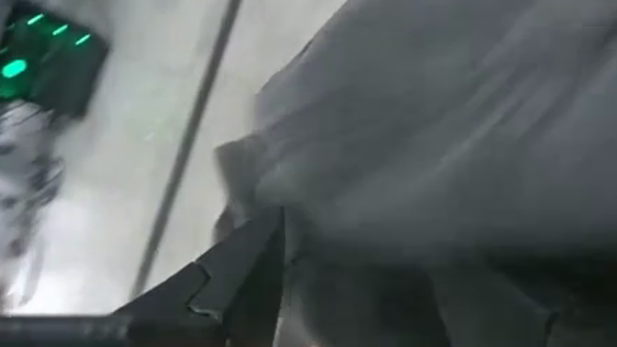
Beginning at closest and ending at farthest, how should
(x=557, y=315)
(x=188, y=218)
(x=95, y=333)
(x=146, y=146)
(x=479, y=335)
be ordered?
(x=95, y=333)
(x=557, y=315)
(x=479, y=335)
(x=188, y=218)
(x=146, y=146)

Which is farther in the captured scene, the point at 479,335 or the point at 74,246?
the point at 74,246

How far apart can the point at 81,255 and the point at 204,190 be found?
0.891 metres

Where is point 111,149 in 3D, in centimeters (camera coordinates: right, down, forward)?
(-95.4, -12.0, 220.2)

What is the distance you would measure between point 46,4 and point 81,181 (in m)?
1.132

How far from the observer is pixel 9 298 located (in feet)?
8.316

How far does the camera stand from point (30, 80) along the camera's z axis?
2.244 meters

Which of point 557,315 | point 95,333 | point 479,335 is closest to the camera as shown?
point 95,333

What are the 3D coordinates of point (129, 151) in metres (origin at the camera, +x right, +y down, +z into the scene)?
(-0.826, -0.102, 2.101)

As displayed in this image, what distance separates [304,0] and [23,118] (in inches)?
73.56

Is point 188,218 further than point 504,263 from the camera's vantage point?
Yes

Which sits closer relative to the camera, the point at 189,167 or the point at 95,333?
the point at 95,333

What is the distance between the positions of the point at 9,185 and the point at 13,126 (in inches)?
14.81

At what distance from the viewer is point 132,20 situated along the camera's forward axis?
7.608ft

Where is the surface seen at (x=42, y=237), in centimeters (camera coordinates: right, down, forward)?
(-142.3, 33.9, 245.8)

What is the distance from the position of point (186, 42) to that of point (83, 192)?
0.948m

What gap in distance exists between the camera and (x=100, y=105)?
7.717 feet

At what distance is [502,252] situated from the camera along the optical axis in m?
0.078

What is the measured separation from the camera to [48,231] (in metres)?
2.440

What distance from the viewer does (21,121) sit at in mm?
2540

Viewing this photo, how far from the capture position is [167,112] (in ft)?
6.470

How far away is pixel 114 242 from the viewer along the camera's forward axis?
2.035 meters

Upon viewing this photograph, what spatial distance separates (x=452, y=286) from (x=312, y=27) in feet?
5.044
